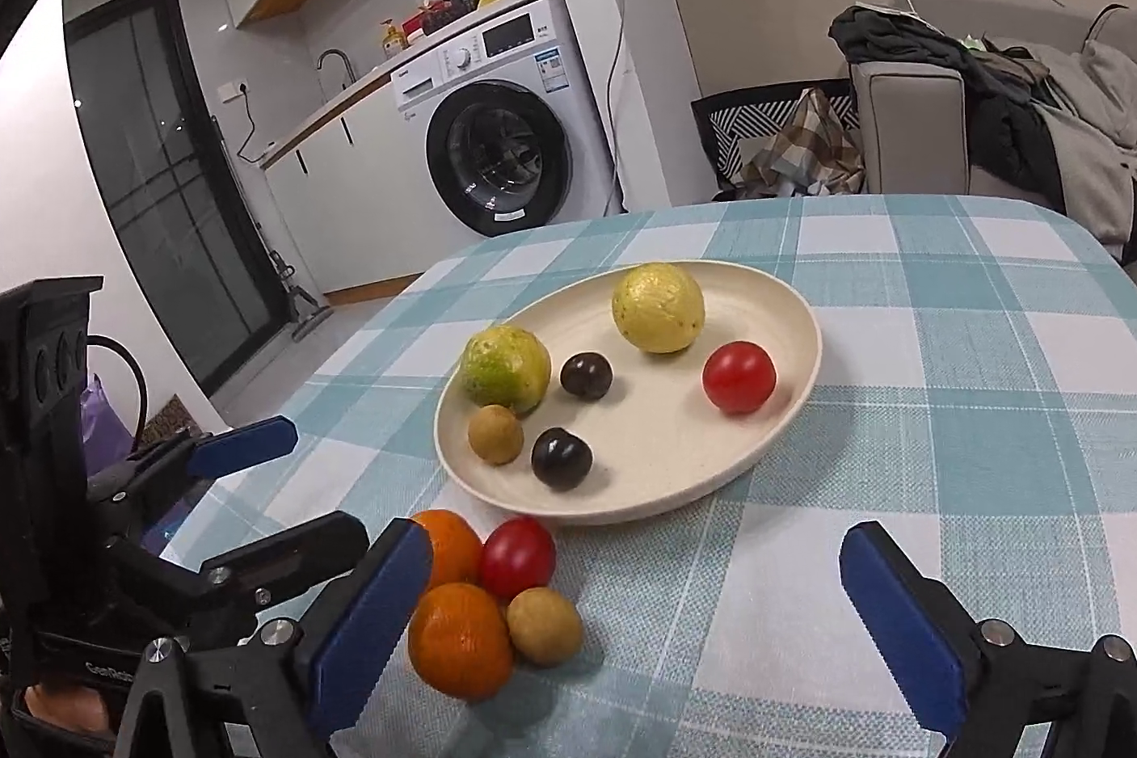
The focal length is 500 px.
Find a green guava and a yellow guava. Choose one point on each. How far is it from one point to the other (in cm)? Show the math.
Green guava: at (505, 369), depth ≈ 23.3 cm
Yellow guava: at (659, 309), depth ≈ 24.9 cm
Difference across the image ≈ 8.1 cm
Depth difference = 24.9 − 23.3 = 1.6 cm
Total distance = √(difference across the image² + depth difference²) = √(8.1² + 1.6²) = 8.3 cm
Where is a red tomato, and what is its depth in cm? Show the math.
Pixel: (739, 377)
Edge pixels: (714, 405), (765, 349)
Size in pixels = √((765 − 714)² + (405 − 349)²) = 76 px
Physical size ≈ 3.2 cm
Distance = focal length × physical size / size in pixels = 500 × 3.2 / 76 = 21.1 cm
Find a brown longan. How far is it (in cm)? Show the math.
Pixel: (494, 434)
Edge pixels: (495, 405), (495, 466)
Size in pixels = 466 − 405 = 61 px
Physical size ≈ 2.9 cm
Distance = focal length × physical size / size in pixels = 500 × 2.9 / 61 = 23.8 cm
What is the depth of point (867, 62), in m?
0.735
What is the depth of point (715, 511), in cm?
18.8
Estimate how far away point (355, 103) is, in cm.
133.5
